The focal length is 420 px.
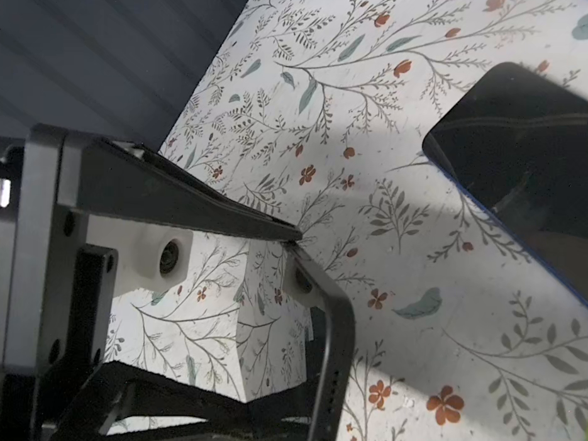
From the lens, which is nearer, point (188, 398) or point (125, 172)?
point (125, 172)

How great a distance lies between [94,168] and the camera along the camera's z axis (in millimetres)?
124

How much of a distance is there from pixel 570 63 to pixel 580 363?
6.42 inches

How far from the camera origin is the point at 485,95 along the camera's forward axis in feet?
0.82

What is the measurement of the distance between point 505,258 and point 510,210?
2.3 centimetres

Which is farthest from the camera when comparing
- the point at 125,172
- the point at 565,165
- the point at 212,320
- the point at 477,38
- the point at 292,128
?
the point at 292,128

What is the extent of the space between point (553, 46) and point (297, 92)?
0.23 m

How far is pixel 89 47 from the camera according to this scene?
0.56 m

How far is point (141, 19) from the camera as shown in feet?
1.95

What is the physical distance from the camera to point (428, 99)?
29.2 centimetres

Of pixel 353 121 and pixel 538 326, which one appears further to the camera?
pixel 353 121

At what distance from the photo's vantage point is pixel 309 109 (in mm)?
383

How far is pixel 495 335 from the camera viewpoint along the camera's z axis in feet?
0.61

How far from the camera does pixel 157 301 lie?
388 mm

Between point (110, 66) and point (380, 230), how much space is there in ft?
1.50

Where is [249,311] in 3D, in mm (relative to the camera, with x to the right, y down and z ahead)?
(-30, 61, 305)

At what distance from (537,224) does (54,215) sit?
0.635 ft

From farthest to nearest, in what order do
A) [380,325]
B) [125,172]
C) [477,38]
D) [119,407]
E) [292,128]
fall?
[292,128]
[477,38]
[380,325]
[119,407]
[125,172]

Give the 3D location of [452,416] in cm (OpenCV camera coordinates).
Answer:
(7.3, 8.4, 18.1)

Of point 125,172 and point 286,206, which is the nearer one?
point 125,172

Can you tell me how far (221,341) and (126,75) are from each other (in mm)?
409

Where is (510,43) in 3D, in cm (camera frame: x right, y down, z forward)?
(14.3, -10.8, 26.8)

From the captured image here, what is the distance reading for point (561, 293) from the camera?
6.92 inches
